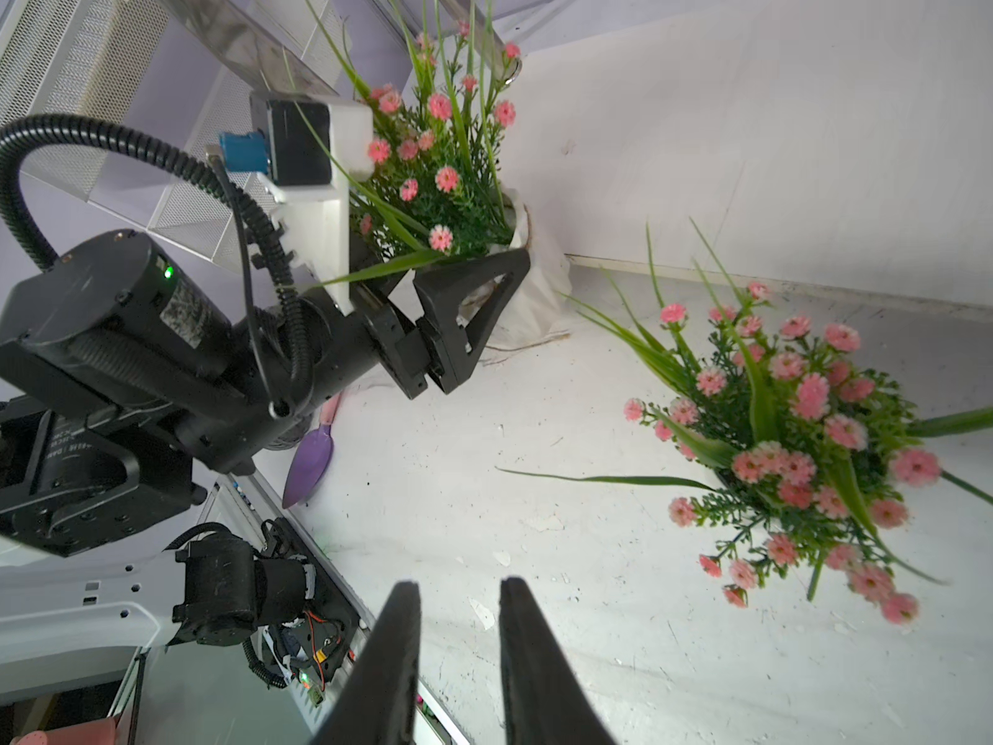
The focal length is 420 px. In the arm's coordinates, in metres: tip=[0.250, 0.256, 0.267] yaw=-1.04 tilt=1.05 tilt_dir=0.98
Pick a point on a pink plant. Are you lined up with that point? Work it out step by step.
Pink plant: at (844, 430)
Spot straight below the gripper: (685, 586)
Gap right in the image: about 0.086 m
Gap up in the image: about 0.046 m
Image right, in the arm's axes = (cos(yaw), sin(yaw)) = (cos(-1.04), sin(-1.04)) = (0.506, -0.862)
Image up, in the arm's axes = (-sin(yaw), cos(yaw)) = (0.862, 0.506)
Move = gap right * image right + gap up * image up = 0.086 * (0.506, -0.862) + 0.046 * (0.862, 0.506) = (0.083, -0.051) m
Goal = tip + move = (0.250, 0.256) + (0.083, -0.051) = (0.333, 0.205) m
Length of the move = sqrt(0.083^2 + (-0.051)^2) = 0.097 m
Lined up (within 0.02 m)? 0.097 >= 0.02, so no
